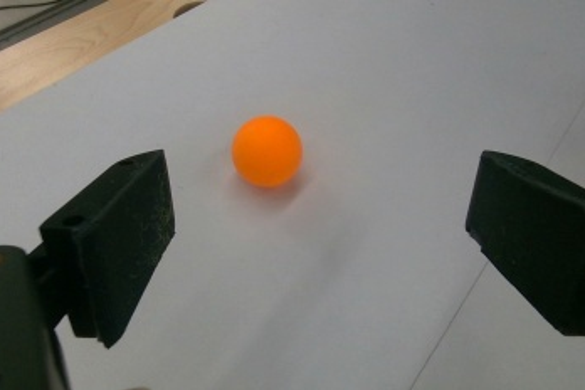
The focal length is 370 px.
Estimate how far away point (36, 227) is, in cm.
19.7
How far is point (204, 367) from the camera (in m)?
0.164
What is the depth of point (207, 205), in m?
0.209
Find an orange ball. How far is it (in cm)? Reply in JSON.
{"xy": [266, 140], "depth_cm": 19.0}
